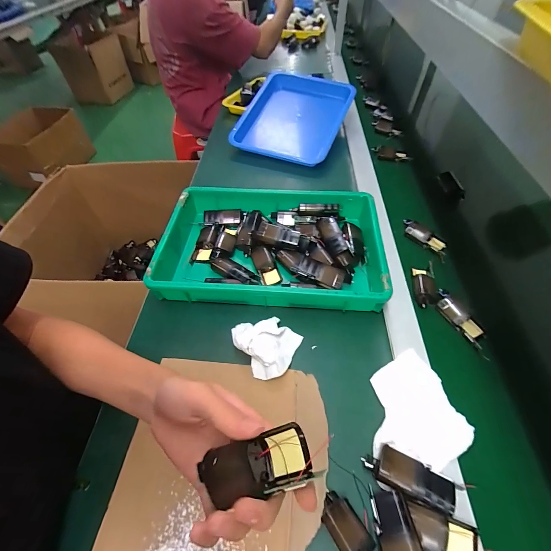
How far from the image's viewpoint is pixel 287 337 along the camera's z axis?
41.8 centimetres

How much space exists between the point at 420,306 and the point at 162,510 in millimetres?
445

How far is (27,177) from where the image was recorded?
1.928 metres

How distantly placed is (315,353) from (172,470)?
0.227 m

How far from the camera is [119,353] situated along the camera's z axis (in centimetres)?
30.9

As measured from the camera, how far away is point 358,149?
87.0cm

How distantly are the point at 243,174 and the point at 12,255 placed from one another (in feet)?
1.825

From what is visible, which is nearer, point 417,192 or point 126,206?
point 417,192

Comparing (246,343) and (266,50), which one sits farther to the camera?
(266,50)

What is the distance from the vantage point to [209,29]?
1084 mm

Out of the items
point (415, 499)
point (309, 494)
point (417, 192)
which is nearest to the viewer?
point (309, 494)

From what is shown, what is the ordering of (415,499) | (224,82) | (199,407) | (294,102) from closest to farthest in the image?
(199,407) → (415,499) → (294,102) → (224,82)

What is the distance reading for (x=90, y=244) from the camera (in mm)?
1137

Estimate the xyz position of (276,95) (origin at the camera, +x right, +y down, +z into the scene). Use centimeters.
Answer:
(0.3, -54.4, 84.9)

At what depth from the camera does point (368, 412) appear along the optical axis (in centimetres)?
35.7

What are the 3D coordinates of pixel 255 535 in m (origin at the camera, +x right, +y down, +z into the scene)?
(-0.021, 0.269, 0.291)

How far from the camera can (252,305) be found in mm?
462

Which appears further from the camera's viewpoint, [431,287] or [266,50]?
[266,50]

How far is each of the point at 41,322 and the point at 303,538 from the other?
386 mm

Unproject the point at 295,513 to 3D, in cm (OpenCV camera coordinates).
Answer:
(2.1, 25.2, 29.7)

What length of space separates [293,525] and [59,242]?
1250 mm

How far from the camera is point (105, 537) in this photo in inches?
11.44

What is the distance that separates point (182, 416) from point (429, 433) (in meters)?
0.302
